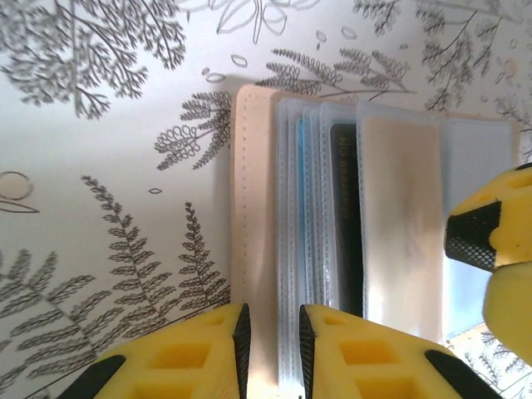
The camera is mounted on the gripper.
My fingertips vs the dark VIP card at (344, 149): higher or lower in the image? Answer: In the image, the fingertips appear lower than the dark VIP card at (344, 149).
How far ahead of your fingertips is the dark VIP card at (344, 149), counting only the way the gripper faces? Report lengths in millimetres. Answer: Around 30 mm forward.
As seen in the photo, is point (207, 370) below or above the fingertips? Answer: Point (207, 370) appears below the fingertips in the photo.
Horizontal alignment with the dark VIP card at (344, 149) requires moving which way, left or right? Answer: Right, as far as I can tell.
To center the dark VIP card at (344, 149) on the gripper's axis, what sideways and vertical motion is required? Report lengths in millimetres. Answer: You'd move 22 mm right and 42 mm up.
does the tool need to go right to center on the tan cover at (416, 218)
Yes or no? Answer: Yes.
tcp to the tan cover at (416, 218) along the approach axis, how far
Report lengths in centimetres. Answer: About 3.3 cm, forward only.
